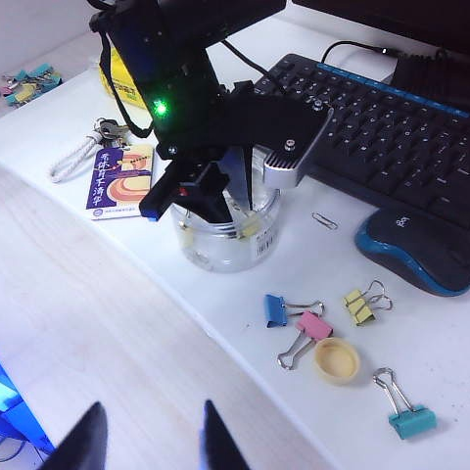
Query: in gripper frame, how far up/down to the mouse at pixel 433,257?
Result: Shift 11.8 centimeters down.
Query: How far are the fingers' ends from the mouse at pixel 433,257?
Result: Looks like 32.3 centimeters.
